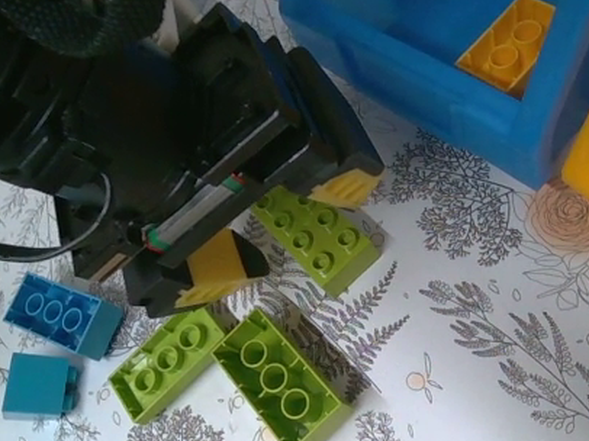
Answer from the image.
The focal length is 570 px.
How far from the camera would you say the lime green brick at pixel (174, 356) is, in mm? roughly 286 millimeters
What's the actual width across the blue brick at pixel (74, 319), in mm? roughly 31 millimeters
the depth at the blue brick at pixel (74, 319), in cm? roughly 31.3 centimeters
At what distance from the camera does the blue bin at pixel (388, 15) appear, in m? roughly 0.315 meters
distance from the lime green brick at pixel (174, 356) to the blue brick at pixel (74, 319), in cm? roughly 7.0 centimeters
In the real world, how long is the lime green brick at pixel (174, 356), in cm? roughly 6.5 centimeters
